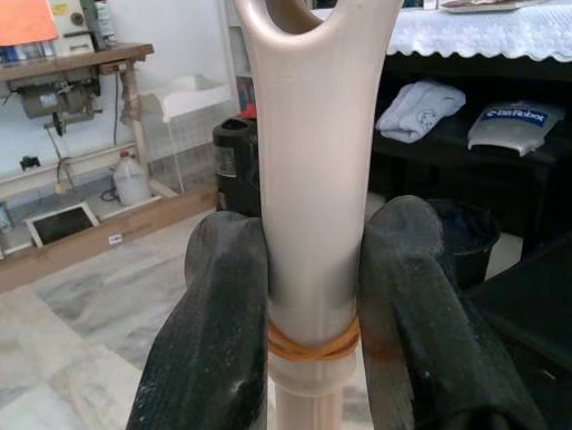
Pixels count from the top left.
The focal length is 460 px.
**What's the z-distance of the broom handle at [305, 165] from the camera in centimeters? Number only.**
7.8

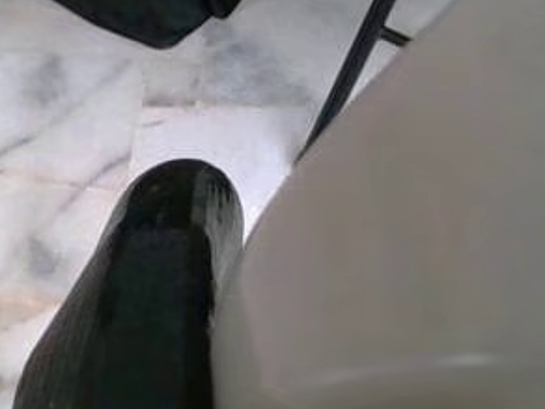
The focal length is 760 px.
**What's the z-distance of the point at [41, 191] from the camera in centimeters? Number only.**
81.2

